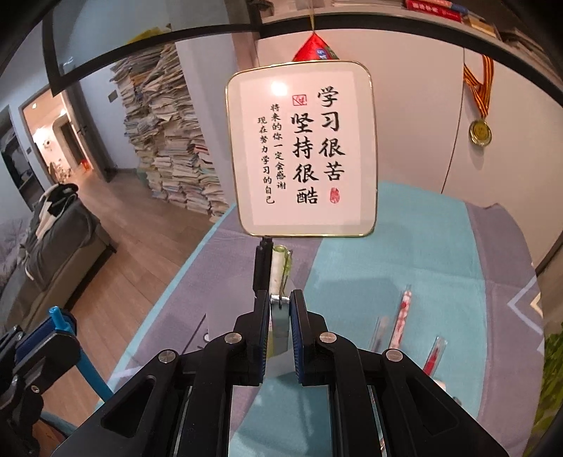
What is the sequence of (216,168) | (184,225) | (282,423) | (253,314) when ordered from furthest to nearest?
(184,225) > (216,168) > (282,423) > (253,314)

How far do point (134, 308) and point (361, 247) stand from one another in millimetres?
1077

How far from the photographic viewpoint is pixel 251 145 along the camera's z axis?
26.5 centimetres

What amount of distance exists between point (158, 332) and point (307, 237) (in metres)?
0.243

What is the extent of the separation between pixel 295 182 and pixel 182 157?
94.2 centimetres

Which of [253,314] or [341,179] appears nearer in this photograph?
[253,314]

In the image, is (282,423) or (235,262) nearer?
(282,423)

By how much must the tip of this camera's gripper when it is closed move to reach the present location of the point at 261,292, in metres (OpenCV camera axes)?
(-0.011, -0.008, -0.015)

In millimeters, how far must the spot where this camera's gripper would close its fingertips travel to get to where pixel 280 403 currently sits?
126

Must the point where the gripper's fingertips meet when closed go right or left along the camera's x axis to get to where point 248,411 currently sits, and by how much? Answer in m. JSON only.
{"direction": "left", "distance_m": 0.031}

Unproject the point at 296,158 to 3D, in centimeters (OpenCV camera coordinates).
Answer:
(2.1, -10.4, 26.2)

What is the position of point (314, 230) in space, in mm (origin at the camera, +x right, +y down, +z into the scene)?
(47, -14, 295)

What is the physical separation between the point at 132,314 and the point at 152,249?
42.0 centimetres

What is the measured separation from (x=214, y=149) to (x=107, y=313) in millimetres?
1019

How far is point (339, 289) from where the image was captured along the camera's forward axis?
243 millimetres

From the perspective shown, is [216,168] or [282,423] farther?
[216,168]

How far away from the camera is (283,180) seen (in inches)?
10.90

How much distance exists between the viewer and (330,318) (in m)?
0.221

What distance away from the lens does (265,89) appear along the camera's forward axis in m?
0.231

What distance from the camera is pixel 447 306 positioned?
0.637ft

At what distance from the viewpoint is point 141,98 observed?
0.782 m

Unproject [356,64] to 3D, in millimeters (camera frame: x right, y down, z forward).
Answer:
(97, -223, 194)

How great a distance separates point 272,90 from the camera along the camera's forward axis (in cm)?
23.0

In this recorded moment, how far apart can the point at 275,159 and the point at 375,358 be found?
0.253 metres

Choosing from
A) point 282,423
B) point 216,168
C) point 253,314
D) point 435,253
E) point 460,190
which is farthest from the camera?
point 216,168

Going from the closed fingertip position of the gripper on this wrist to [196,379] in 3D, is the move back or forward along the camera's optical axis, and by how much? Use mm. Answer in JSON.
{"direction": "back", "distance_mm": 74}

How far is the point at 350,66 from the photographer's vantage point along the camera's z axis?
0.645 feet
